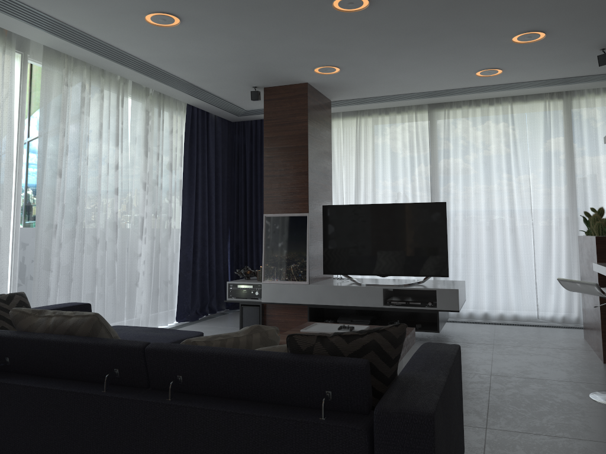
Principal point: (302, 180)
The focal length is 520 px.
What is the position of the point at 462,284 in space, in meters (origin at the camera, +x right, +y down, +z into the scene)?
(1.54, 1.01, 5.06)

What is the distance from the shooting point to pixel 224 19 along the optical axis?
3.80 meters

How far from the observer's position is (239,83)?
5384 millimetres

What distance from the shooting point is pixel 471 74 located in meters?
5.14

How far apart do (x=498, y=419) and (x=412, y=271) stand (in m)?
2.21

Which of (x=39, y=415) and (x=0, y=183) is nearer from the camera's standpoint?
(x=39, y=415)

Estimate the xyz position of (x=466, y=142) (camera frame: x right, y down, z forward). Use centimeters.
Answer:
(193, -44, 615)

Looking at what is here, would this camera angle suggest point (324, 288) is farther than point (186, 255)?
No

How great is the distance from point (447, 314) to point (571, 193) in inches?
77.0

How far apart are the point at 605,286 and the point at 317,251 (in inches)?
102

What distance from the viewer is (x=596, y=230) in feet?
13.8

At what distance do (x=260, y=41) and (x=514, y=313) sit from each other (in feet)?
13.5

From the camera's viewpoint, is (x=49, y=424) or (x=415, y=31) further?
(x=415, y=31)

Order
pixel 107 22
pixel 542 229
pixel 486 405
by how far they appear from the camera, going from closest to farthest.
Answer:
pixel 486 405, pixel 107 22, pixel 542 229

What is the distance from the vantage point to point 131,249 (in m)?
5.29

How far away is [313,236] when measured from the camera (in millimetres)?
5340

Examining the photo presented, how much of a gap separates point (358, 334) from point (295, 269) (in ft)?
11.4

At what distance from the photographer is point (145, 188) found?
17.7 feet

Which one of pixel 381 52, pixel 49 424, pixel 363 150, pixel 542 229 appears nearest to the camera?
pixel 49 424

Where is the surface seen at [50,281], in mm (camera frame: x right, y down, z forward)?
(-2057, 824, 4250)

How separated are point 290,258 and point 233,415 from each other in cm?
358

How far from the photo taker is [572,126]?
579 centimetres

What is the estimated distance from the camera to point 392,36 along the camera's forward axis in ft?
13.6
